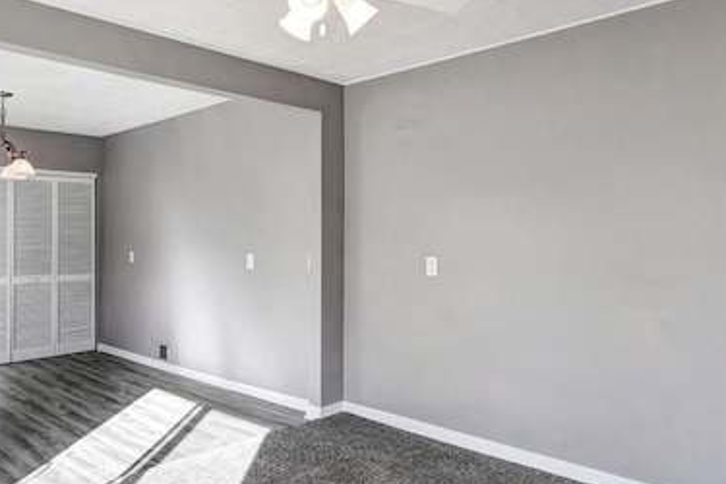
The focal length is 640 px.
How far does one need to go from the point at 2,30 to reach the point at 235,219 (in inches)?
108

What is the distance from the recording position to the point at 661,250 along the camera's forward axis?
10.6ft

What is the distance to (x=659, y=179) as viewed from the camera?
3.24m

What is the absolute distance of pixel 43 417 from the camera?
14.5 feet

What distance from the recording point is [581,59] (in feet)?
11.5

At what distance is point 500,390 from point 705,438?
1.08 m

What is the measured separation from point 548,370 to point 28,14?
3193 mm

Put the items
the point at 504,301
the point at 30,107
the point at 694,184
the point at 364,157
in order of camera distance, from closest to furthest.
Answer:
the point at 694,184 < the point at 504,301 < the point at 364,157 < the point at 30,107

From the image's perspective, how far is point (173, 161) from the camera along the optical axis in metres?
6.09

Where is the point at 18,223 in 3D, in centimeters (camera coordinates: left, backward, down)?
(354, -642, -19)

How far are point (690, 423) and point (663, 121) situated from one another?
1.45 meters

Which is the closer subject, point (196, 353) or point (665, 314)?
point (665, 314)

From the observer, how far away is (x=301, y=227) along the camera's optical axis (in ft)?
16.1

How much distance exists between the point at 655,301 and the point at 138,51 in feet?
9.57

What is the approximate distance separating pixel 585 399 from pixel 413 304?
4.06 ft

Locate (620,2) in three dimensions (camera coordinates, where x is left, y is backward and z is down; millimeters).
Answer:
(-1211, -3235, -1125)

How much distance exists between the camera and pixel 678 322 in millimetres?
3172

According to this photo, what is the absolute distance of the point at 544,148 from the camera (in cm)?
366

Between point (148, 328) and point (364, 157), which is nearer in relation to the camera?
point (364, 157)

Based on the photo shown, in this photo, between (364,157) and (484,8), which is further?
(364,157)

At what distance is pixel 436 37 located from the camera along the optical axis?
143 inches

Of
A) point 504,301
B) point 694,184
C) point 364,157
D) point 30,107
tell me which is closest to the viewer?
point 694,184

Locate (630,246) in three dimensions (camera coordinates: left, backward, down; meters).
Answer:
(-1.33, -3.34, 0.03)
